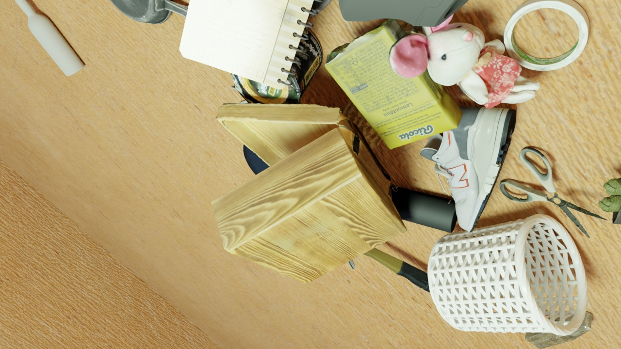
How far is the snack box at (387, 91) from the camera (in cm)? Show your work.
Edges: (356, 38), (428, 137)
Actual size across the view ≈ 17.5 cm
Size in pixels = √((428 - 356)² + (137 - 38)²) = 122 px
Focal length ≈ 450 px
Distance = focal length × actual size / size in pixels = 450 × 17.5 / 122 = 64.5 cm
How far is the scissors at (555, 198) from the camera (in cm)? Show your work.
Edges: (527, 147), (604, 220)
Actual size across the view ≈ 16.5 cm
Size in pixels = √((604 - 527)² + (220 - 147)²) = 106 px
Distance = focal length × actual size / size in pixels = 450 × 16.5 / 106 = 70.0 cm
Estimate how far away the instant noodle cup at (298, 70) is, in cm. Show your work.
Edges: (238, 92), (319, 42)
Actual size across the view ≈ 15.9 cm
Size in pixels = √((319 - 238)² + (92 - 42)²) = 95 px
Distance = focal length × actual size / size in pixels = 450 × 15.9 / 95 = 75.3 cm
